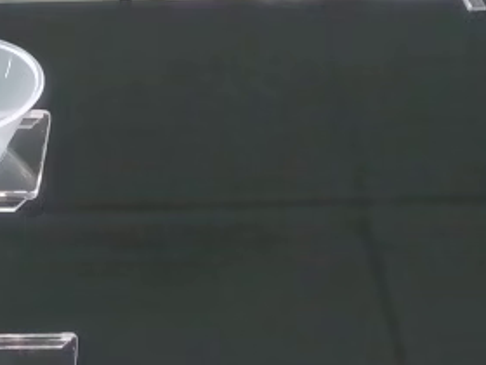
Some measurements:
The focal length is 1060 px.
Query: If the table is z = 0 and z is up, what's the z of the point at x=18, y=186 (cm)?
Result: 18.5 centimeters.
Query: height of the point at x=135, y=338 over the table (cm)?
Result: 0.0 centimeters.
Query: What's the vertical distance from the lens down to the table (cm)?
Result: 49.3 centimeters.
